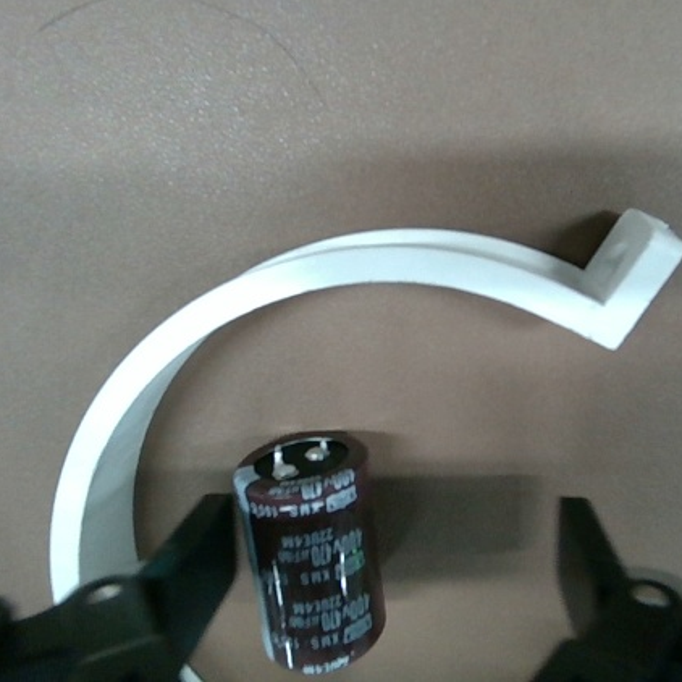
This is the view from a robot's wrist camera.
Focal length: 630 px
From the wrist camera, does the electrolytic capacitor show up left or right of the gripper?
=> I'm going with left.
